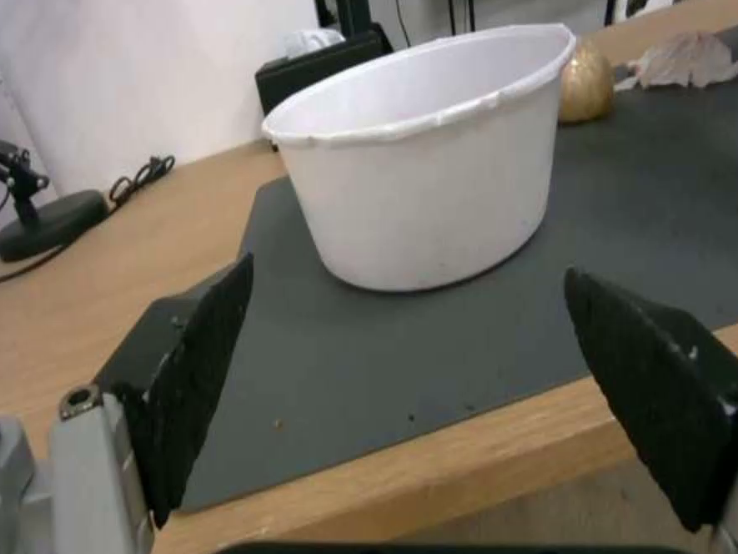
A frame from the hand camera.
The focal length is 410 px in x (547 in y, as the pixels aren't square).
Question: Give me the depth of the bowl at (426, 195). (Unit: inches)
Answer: 9.0 in

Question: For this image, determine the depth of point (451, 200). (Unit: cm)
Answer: 23.1 cm

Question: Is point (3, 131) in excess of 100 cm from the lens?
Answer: no

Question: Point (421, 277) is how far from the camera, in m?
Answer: 0.258 m

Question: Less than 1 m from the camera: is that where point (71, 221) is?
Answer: yes

